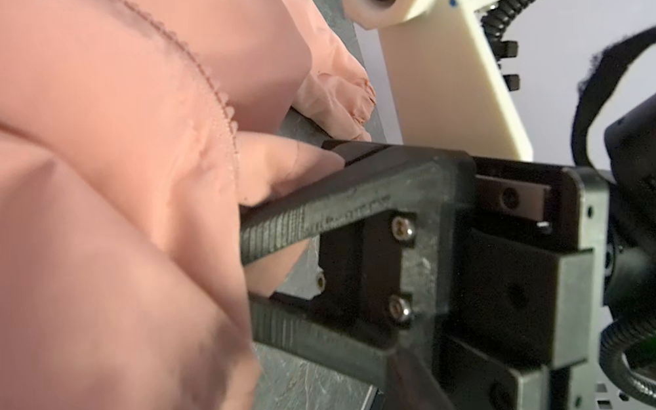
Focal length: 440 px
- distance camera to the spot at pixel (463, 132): 152 millimeters
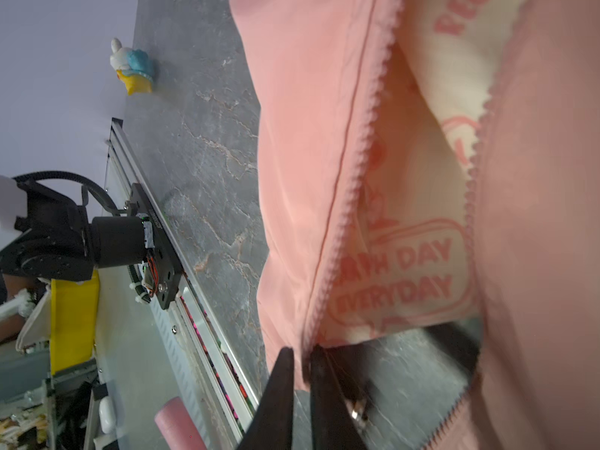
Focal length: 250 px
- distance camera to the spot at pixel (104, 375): 609 millimeters
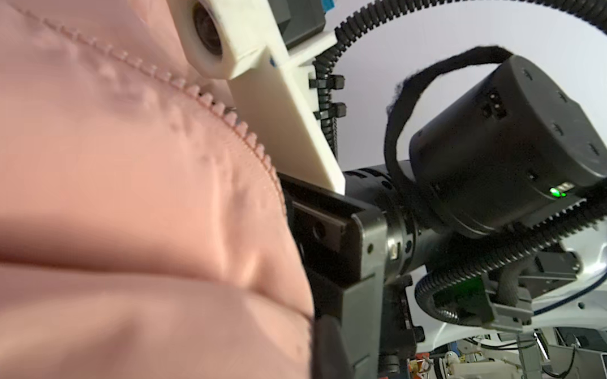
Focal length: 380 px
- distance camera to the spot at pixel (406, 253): 186 millimeters
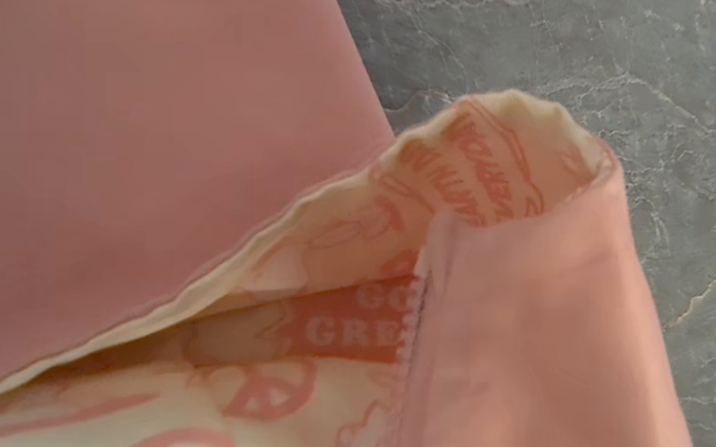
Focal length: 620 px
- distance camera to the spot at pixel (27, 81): 196 millimeters
